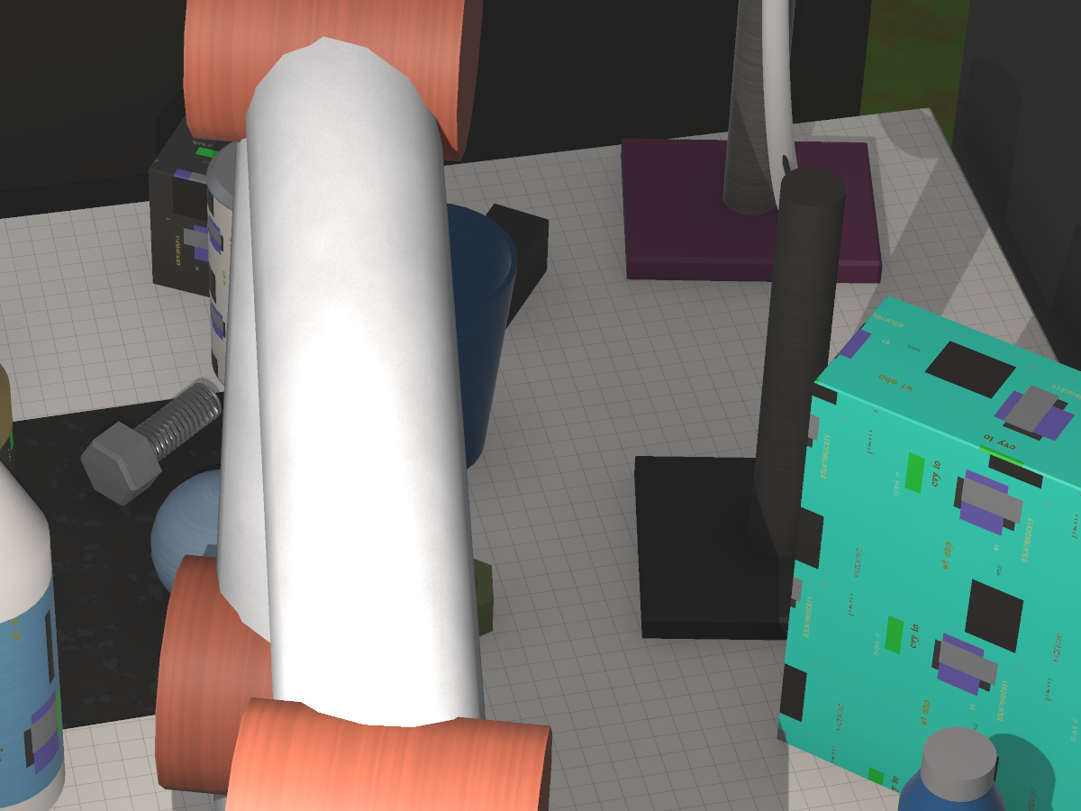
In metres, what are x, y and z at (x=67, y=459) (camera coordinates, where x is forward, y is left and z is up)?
(1.909, 0.225, -0.025)

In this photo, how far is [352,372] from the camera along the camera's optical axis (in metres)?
1.375

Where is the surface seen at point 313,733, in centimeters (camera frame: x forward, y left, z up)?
(130.5, 7.4, -10.6)

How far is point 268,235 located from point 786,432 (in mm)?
443

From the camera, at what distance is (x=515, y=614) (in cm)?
184.2

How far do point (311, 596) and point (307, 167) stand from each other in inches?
6.57

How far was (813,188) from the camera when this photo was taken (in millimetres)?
1728

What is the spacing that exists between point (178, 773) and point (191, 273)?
0.498 m

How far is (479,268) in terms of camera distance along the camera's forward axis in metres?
1.893

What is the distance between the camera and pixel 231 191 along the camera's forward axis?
6.136ft

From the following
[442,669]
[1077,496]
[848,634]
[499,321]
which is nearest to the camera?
[442,669]

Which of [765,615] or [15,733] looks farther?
[765,615]

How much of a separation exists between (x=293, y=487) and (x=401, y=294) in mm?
81

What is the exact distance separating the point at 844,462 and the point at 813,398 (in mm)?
32

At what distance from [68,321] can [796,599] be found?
447 mm

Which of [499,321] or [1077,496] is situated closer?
[1077,496]

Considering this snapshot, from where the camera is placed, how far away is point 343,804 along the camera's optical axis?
128.8 centimetres

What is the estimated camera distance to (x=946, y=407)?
1.638 metres

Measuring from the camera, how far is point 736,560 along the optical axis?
6.075 feet

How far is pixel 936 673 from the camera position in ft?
5.605

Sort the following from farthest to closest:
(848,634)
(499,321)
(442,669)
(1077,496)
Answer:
(499,321) > (848,634) > (1077,496) > (442,669)

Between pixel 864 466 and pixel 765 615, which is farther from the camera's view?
pixel 765 615

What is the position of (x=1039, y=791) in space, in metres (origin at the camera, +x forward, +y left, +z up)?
(1.716, -0.213, -0.165)
